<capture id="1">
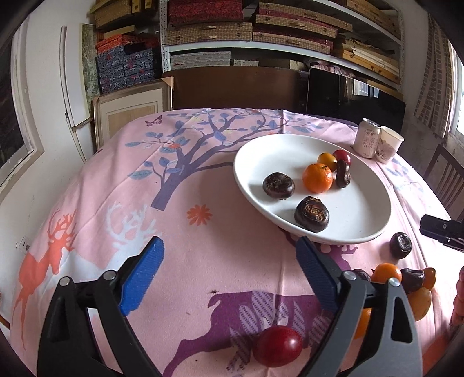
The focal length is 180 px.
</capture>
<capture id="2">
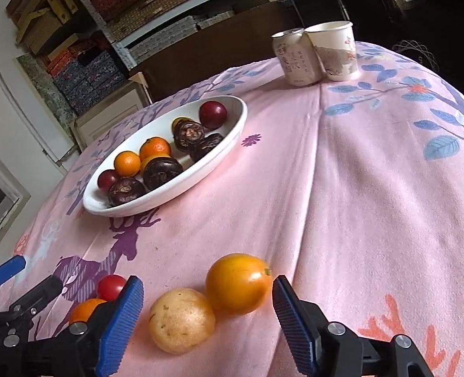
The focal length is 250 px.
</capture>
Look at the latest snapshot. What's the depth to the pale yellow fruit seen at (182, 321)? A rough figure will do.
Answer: Roughly 120 millimeters.
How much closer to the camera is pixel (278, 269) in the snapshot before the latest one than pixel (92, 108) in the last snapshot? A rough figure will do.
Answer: 1133 millimeters.
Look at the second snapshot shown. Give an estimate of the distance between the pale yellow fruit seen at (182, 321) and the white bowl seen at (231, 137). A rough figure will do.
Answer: Roughly 179 millimeters.
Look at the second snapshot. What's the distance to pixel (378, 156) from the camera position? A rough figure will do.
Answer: Roughly 180 millimeters.
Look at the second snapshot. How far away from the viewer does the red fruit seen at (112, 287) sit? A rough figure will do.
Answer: Roughly 171 millimeters.
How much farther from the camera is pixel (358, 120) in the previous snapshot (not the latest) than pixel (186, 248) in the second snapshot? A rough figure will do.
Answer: 756 millimeters.
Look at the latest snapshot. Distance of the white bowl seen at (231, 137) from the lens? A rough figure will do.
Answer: Roughly 245 millimeters.
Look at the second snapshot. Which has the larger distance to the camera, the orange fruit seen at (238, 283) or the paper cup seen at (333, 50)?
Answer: The paper cup.
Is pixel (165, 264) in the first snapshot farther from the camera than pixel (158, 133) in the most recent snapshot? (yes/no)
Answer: No.
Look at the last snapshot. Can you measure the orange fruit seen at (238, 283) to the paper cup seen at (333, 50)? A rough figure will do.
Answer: Roughly 328 millimeters.
